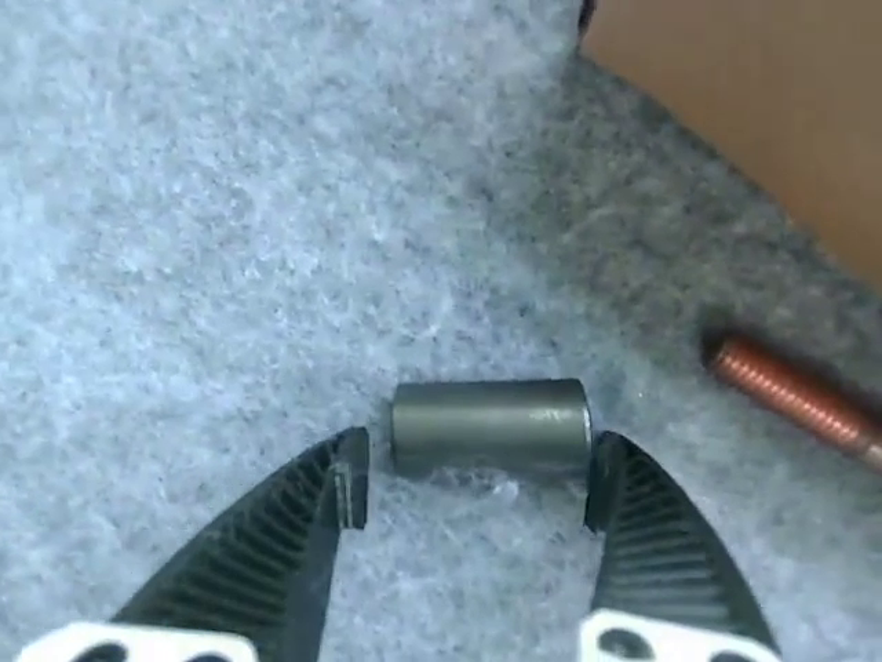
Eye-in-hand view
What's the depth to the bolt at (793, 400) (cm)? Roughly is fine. 11
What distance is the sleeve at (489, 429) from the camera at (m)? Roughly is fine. 0.11
